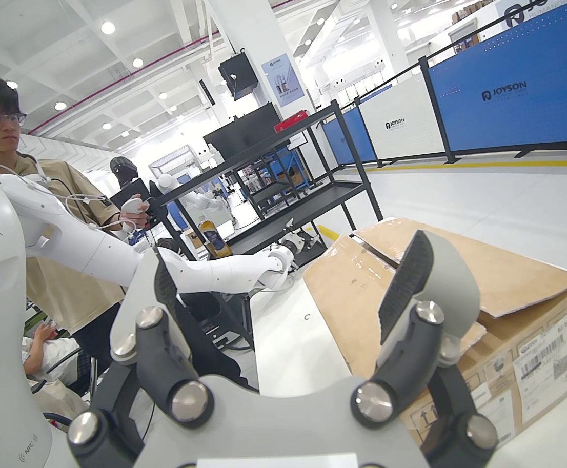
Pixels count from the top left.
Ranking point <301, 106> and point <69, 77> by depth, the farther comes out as point <69, 77>.
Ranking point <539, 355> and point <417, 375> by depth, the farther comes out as point <539, 355>.
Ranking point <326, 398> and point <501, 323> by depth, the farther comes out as point <501, 323>.
